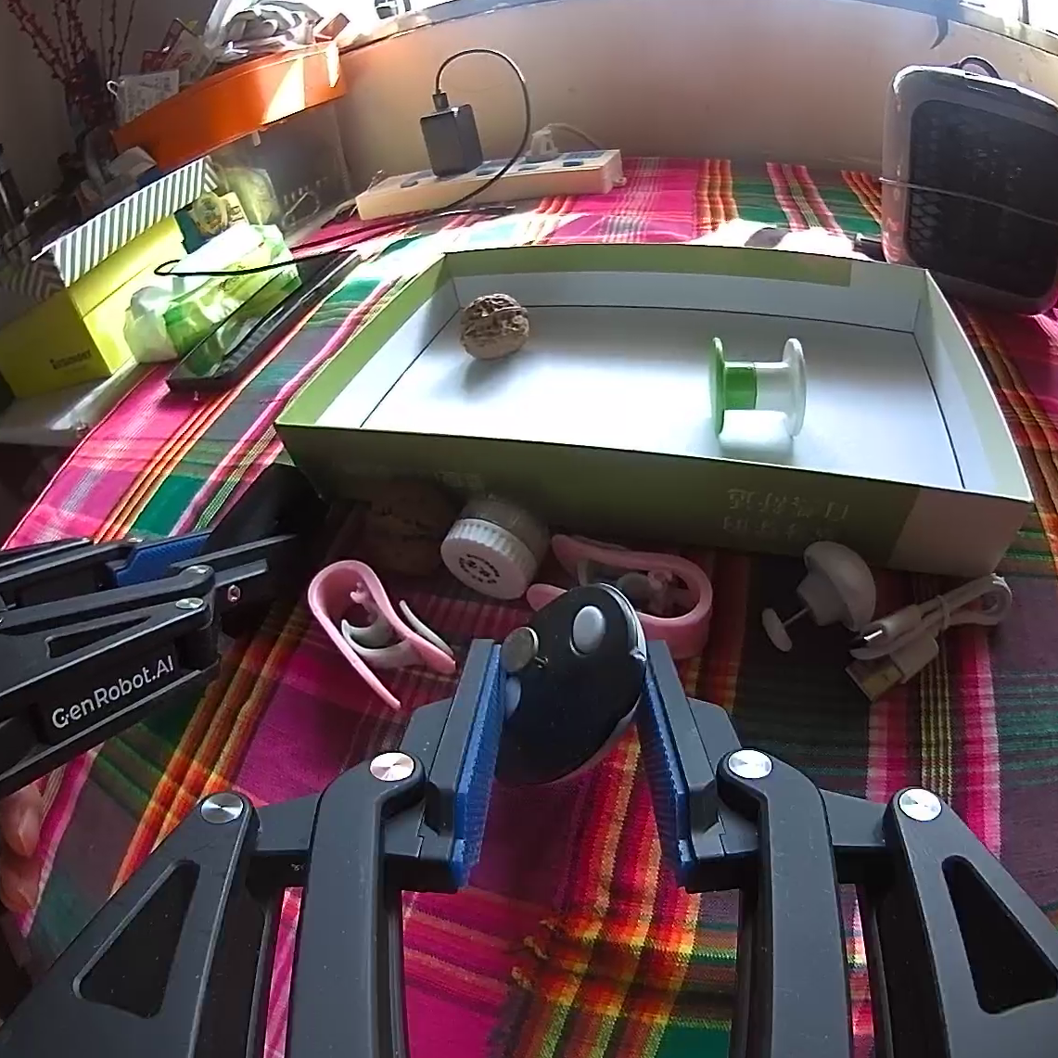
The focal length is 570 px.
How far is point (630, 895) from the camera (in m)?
0.10
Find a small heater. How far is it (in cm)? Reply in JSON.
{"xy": [982, 178], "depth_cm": 19.3}
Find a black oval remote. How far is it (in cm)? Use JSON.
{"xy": [572, 694], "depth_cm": 10.7}
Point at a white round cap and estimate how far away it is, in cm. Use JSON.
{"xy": [487, 549], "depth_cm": 14.7}
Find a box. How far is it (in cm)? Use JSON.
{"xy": [657, 485], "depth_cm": 15.0}
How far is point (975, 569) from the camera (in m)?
0.14
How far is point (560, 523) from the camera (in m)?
0.17
